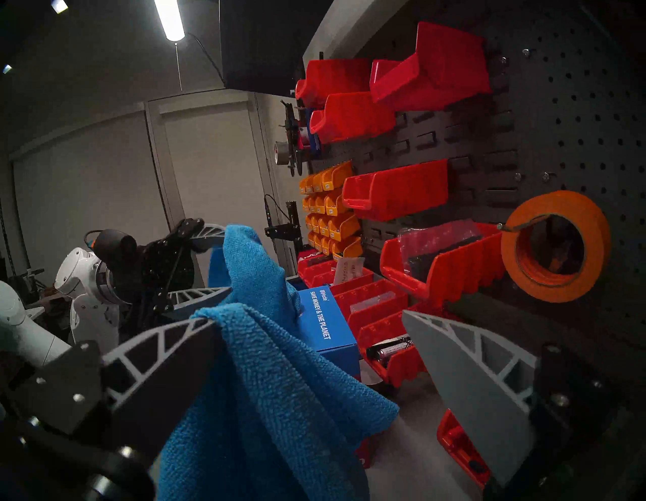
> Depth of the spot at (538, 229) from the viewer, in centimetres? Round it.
Somewhere near 25 centimetres.
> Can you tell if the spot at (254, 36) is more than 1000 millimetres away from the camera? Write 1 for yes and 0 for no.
0
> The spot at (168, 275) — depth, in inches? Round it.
The depth is 11 inches.
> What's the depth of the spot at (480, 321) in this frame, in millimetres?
About 376 millimetres.
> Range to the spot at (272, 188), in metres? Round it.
The spot at (272, 188) sits about 2.60 metres away.
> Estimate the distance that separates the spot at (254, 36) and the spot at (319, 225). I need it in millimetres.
That's roughly 644 millimetres.
